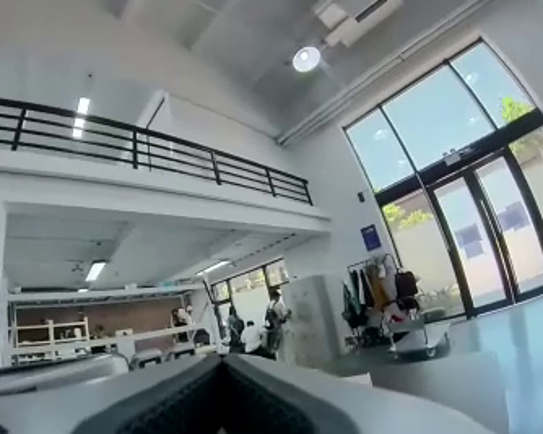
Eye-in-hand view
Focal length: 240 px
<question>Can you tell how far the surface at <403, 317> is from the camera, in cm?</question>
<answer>Around 415.1 cm.</answer>
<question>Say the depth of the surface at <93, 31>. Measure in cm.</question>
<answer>It's about 305.6 cm away.</answer>
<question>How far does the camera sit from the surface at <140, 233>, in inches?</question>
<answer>136.8 in or so.</answer>
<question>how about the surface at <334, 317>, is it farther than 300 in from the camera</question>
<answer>Nope</answer>
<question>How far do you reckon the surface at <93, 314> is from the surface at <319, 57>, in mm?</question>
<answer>Estimated: 8261 mm.</answer>
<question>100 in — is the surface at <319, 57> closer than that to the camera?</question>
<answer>Nope</answer>
